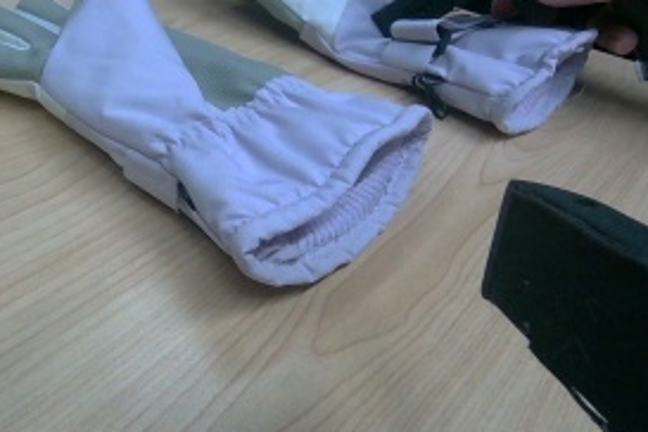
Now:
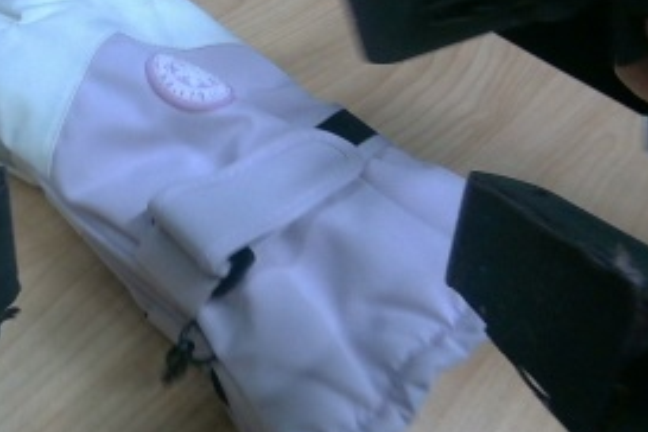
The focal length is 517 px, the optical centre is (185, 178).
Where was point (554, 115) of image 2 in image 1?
hidden
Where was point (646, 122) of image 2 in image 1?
[639, 65]
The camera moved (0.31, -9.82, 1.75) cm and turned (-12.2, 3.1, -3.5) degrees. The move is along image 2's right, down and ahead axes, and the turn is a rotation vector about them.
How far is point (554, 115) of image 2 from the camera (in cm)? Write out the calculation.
Same point in image 1: hidden, so can't triangulate
Estimated depth: about 32.0 cm
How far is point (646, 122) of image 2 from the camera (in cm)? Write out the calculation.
Same point in image 1: (639, 65)
Lens distortion: small
Corrected for the turn = (639, 65) rotated by (12.2, -3.1, 3.5) degrees = (628, -21)
Disparity in y = -21 - 122 = -143 px
Pixels from centre = -21 - 178 = -199 px
Depth = (focal length * move down - pixels from centre * move ahead) / disparity = (517 * (-9.82) - (-199) * 1.75) / (-143) = (-5076.94 - (-348.25)) / (-143) = -4728.69 / (-143) = 33.1 cm
